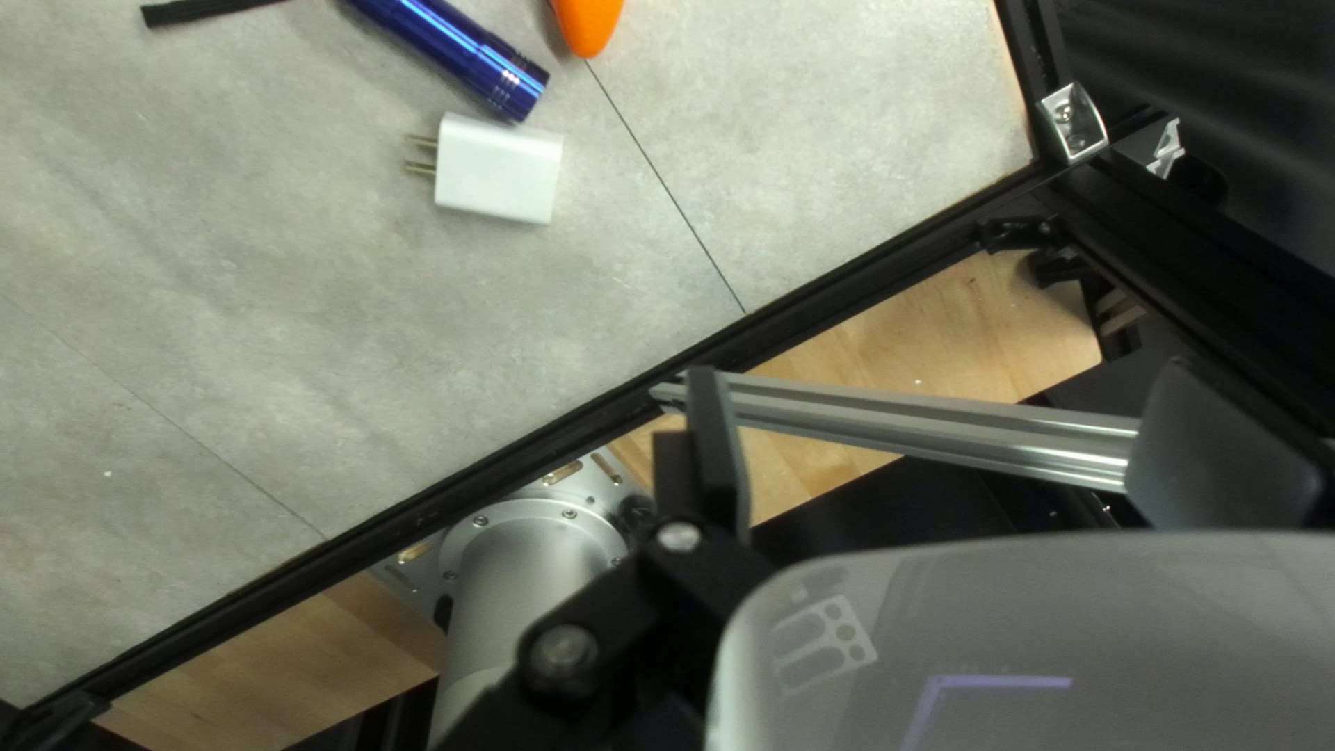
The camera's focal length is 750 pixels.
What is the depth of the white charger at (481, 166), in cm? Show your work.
Real span ~ 3.9 cm
Edges: (473, 211), (489, 123)
Apparent span = sqrt((489 - 473)**2 + (211 - 123)**2) = 89 px
Distance = focal length * real span / apparent span = 750 * 3.9 / 89 = 32.9 cm
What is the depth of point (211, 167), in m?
0.340
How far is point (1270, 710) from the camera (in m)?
0.064
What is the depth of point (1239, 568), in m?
0.078
